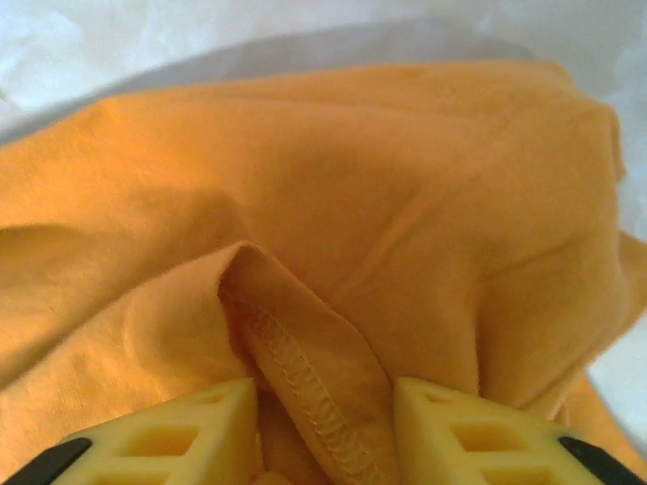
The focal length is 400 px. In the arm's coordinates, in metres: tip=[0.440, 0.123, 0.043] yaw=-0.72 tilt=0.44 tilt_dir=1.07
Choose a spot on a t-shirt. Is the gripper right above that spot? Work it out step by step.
T-shirt: pixel (354, 182)
Going straight down, the gripper lands at: (326, 396)
Error right in the picture ≈ 0.006 m
Error up in the picture ≈ 0.052 m
Picture right, in the arm's axes = (cos(yaw), sin(yaw)) = (cos(-0.72), sin(-0.72)) = (0.752, -0.659)
Picture up, in the arm's axes = (-sin(yaw), cos(yaw)) = (0.659, 0.752)
Move = error right × picture right + error up × picture up = 0.006 × (0.752, -0.659) + 0.052 × (0.659, 0.752) = (0.039, 0.035) m
New position = tip + move = (0.440, 0.123) + (0.039, 0.035) = (0.479, 0.158) m
Distance to move = √(0.039² + 0.035²) = 0.052 m
Lined up (within 0.02 m)? 0.052 ≥ 0.02, so no
